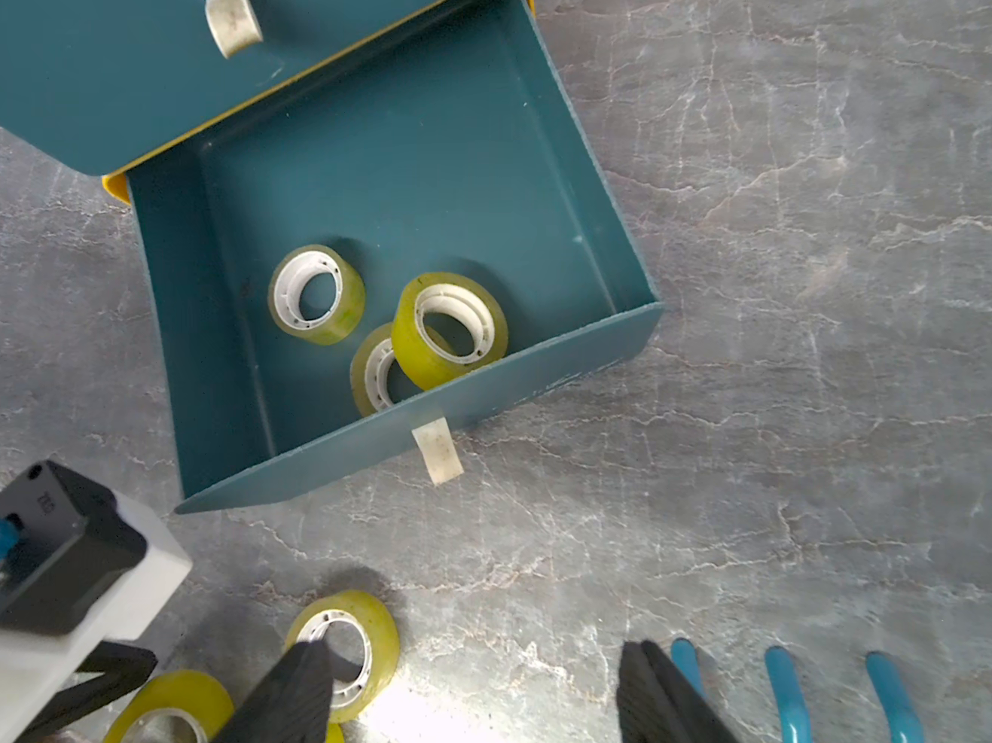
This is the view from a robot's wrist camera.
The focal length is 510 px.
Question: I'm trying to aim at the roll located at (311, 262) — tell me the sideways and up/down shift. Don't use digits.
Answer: left by eight centimetres, up by three centimetres

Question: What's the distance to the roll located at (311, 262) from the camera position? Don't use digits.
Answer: twenty-five centimetres

